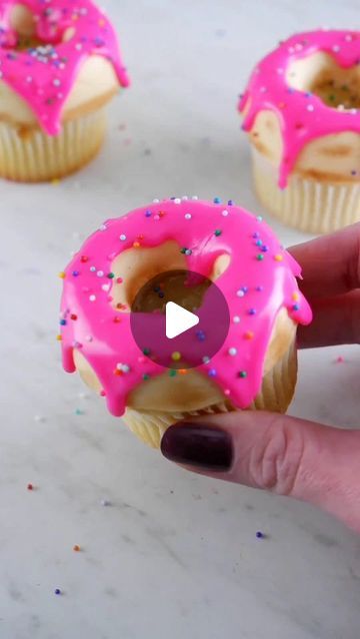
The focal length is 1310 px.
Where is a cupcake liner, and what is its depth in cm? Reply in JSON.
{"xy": [264, 401], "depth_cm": 38.2}
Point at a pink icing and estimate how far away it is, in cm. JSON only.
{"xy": [236, 285], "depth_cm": 35.6}
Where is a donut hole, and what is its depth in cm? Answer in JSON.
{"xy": [159, 279], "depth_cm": 38.5}
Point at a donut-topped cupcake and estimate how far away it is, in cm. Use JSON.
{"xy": [191, 358], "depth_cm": 34.9}
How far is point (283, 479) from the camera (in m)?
0.356
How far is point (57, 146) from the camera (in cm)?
49.5
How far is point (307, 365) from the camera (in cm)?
43.8
